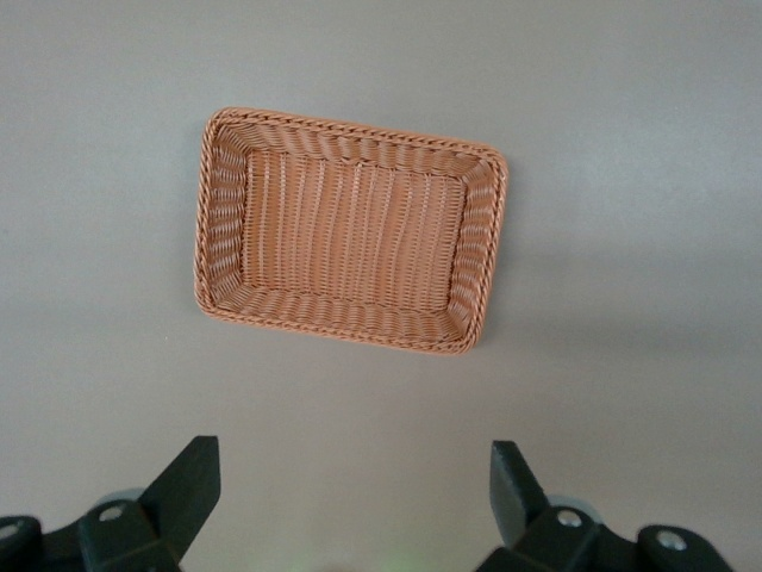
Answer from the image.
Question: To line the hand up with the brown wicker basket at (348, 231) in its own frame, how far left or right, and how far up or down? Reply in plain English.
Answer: The gripper should go 3.7 centimetres to the left and 10.0 centimetres up.

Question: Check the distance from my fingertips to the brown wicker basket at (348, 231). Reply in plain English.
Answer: Distance is 44.6 centimetres.

